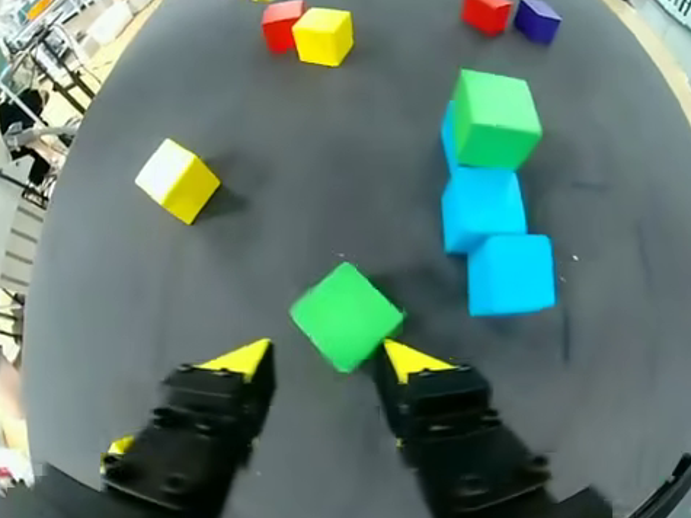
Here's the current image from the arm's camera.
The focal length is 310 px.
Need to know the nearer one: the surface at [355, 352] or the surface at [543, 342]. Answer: surface at [355, 352]
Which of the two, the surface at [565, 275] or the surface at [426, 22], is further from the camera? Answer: surface at [426, 22]
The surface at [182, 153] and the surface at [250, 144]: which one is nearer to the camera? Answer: surface at [182, 153]
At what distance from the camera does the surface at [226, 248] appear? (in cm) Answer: 15.1
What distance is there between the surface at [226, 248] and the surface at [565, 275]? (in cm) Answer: 18.0
